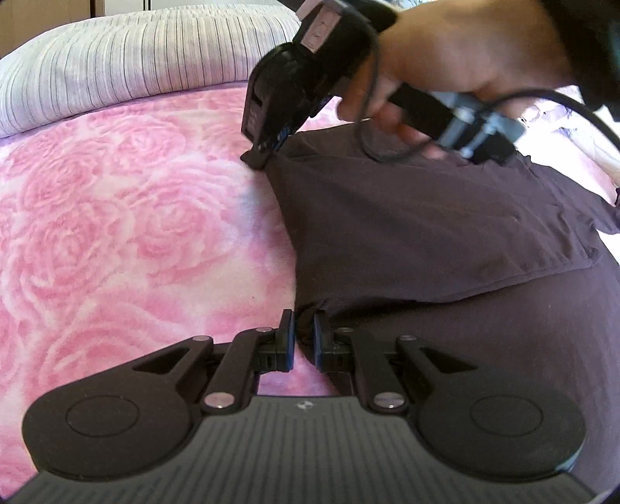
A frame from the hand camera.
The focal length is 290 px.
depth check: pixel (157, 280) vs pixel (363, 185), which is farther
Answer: pixel (363, 185)
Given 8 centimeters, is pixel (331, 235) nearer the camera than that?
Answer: no
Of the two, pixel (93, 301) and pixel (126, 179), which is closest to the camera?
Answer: pixel (93, 301)
